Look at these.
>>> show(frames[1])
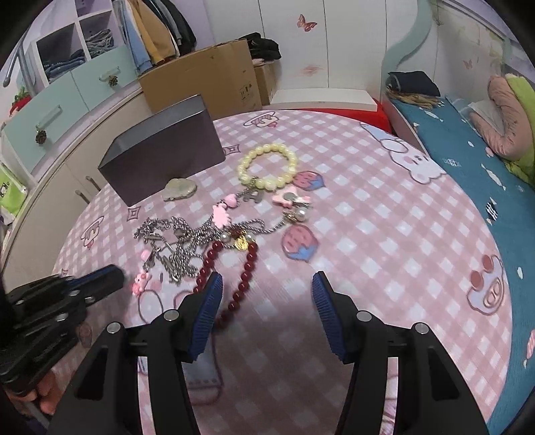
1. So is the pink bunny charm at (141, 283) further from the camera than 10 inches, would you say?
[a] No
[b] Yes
[a] No
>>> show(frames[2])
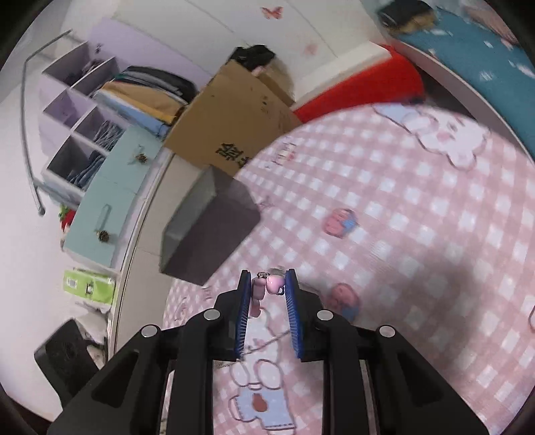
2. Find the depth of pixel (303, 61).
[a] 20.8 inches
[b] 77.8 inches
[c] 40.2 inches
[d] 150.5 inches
[c] 40.2 inches
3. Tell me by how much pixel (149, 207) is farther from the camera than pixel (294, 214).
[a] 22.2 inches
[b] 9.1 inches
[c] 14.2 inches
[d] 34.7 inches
[a] 22.2 inches
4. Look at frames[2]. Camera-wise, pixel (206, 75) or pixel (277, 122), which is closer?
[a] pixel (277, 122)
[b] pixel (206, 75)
[a] pixel (277, 122)
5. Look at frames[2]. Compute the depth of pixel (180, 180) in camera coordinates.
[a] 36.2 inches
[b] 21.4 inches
[a] 36.2 inches
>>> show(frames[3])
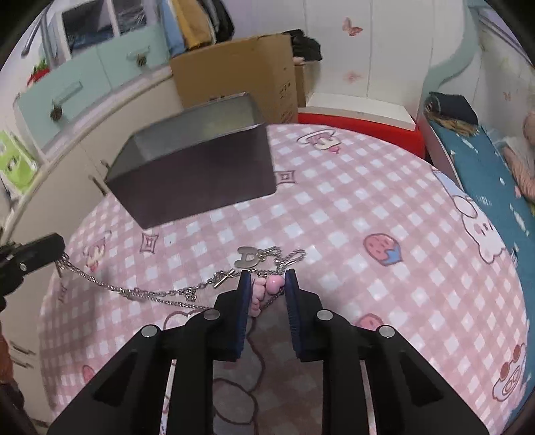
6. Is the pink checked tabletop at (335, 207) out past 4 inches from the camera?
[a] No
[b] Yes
[b] Yes
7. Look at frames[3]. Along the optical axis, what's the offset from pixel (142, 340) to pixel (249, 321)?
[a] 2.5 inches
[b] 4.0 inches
[a] 2.5 inches
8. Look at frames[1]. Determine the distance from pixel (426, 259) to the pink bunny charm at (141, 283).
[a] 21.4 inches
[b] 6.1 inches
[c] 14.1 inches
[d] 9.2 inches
[d] 9.2 inches
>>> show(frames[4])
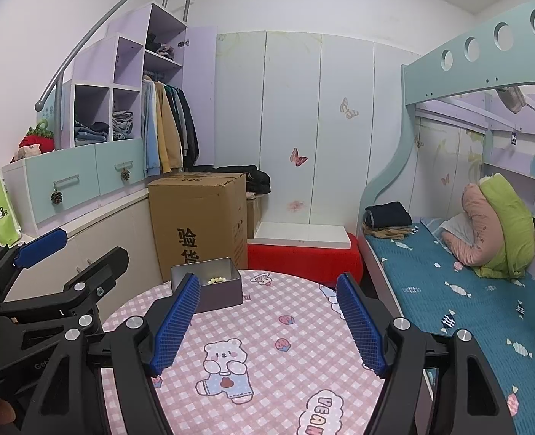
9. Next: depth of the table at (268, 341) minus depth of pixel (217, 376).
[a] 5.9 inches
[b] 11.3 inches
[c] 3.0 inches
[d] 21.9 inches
[c] 3.0 inches
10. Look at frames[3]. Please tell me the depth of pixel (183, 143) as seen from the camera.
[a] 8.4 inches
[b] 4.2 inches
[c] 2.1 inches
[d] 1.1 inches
[a] 8.4 inches
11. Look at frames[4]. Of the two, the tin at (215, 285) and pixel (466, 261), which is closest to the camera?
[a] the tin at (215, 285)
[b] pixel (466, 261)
[a] the tin at (215, 285)
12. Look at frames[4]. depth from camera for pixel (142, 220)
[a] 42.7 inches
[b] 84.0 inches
[a] 42.7 inches
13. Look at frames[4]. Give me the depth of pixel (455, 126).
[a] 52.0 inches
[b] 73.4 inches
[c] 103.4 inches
[a] 52.0 inches
